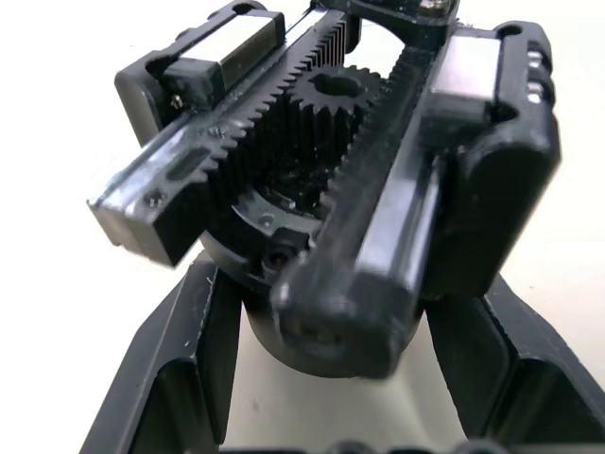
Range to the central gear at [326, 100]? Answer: Estimated at 2.6 in.
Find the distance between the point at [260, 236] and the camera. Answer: Roughly 2.4 in.
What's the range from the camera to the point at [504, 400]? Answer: That's 2.4 in.
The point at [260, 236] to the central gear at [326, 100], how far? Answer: About 1.1 in, straight-line.
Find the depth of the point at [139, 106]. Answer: Looks like 2.5 in.
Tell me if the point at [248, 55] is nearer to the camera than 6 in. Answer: yes
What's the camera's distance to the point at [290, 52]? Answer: It's roughly 2.9 in from the lens.
